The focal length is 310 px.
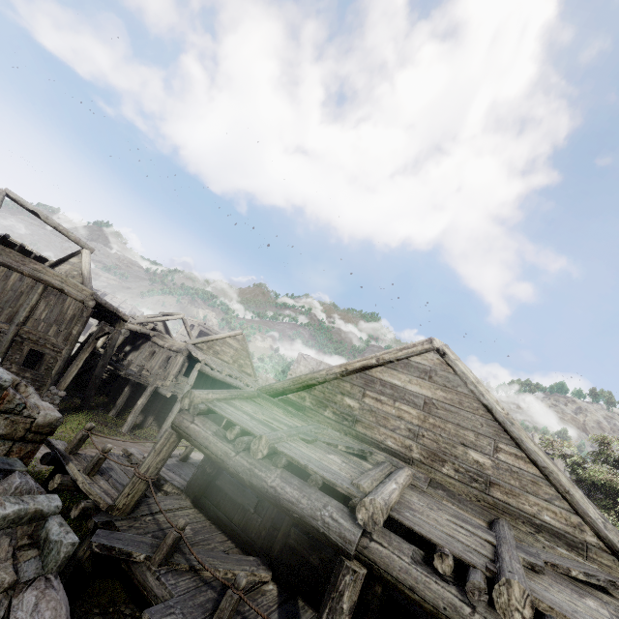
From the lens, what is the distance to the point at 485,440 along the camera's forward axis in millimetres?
6488

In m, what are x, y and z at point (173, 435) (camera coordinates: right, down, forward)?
(-2.97, 2.76, 6.77)

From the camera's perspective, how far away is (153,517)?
666cm

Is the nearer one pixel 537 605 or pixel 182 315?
pixel 537 605

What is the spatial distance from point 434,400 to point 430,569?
3478 millimetres

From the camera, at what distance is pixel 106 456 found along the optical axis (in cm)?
701

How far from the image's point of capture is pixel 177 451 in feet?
57.8

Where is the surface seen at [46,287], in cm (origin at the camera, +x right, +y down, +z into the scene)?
(-1277, -106, 1505)

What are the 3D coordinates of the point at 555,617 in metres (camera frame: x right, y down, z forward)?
(2.94, 3.68, 3.70)

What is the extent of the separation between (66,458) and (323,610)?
659 cm

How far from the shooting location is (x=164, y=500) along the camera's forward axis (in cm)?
741

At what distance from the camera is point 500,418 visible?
256 inches

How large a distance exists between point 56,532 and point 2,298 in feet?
46.8

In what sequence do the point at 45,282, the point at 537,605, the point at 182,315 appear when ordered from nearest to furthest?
1. the point at 537,605
2. the point at 45,282
3. the point at 182,315

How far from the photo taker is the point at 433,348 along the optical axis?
7.68m

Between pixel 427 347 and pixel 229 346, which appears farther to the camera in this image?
pixel 229 346

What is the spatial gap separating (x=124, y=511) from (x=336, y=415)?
16.3ft

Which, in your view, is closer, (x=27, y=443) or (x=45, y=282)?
(x=27, y=443)

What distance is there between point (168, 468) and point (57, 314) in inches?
446

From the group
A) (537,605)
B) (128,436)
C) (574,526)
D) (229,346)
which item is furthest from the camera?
(229,346)

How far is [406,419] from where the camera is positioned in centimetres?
731

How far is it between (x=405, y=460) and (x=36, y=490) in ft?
22.2

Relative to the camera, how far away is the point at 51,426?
5824 millimetres
